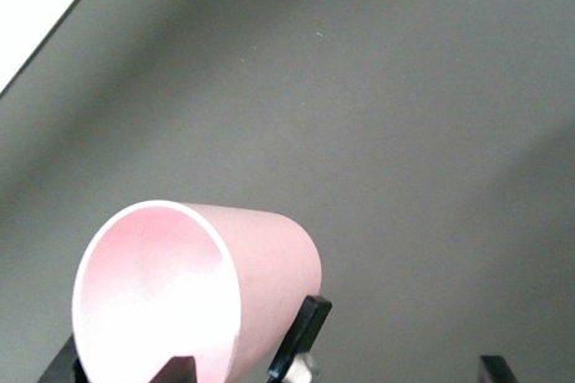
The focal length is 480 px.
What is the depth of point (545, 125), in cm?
50.9
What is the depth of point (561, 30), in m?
0.485
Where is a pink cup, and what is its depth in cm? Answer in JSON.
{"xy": [210, 283], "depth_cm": 22.7}
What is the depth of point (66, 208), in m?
0.687
